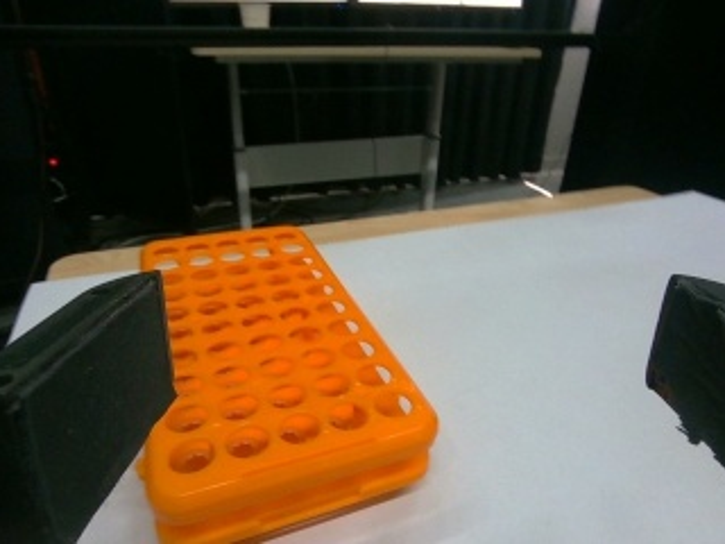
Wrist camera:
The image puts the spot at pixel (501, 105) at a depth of 2.48 metres.
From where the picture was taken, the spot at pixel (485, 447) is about 0.27 metres away.
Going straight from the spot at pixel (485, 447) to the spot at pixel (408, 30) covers 1.14 metres.
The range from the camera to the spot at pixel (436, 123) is 1.87 metres.
